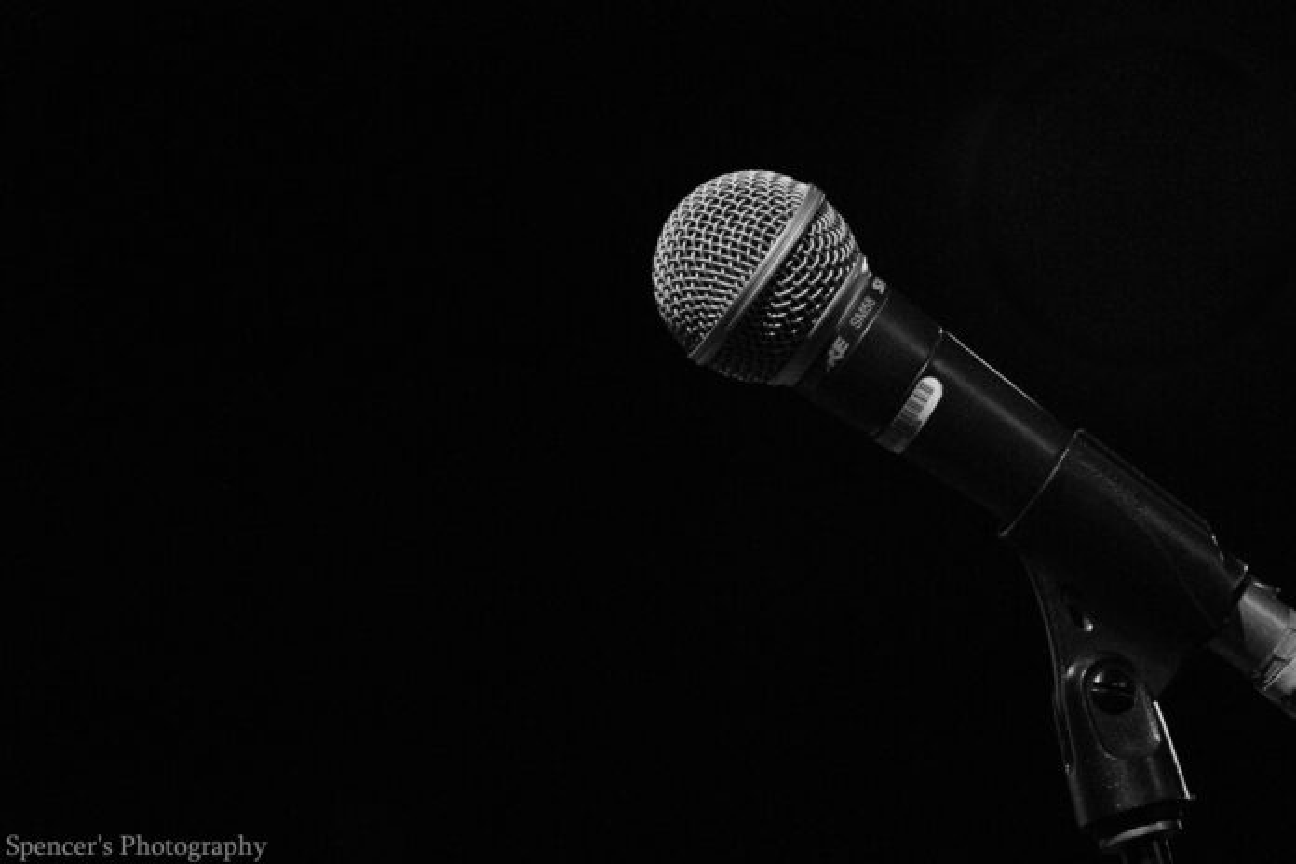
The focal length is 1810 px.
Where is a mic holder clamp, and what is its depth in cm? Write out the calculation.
Pixel: (1120, 634)
Edges: (1105, 447), (1134, 857)
Size in the image = √((1134 − 1105)² + (857 − 447)²) = 411 px
Physical size ≈ 10.0 cm
Depth = focal length × physical size / size in the image = 1810 × 10.0 / 411 = 44.0 cm
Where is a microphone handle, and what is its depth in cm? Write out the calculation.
Pixel: (928, 399)
Edges: (823, 317), (1043, 481)
Size in the image = √((1043 − 823)² + (481 − 317)²) = 274 px
Physical size ≈ 6.7 cm
Depth = focal length × physical size / size in the image = 1810 × 6.7 / 274 = 44.3 cm
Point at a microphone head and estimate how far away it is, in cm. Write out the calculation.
Pixel: (749, 270)
Edges: (697, 360), (803, 183)
Size in the image = √((803 − 697)² + (360 − 183)²) = 206 px
Physical size ≈ 5.0 cm
Depth = focal length × physical size / size in the image = 1810 × 5.0 / 206 = 43.9 cm
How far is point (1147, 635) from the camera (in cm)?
44.3
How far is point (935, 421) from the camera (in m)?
0.441
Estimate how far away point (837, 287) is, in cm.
43.3
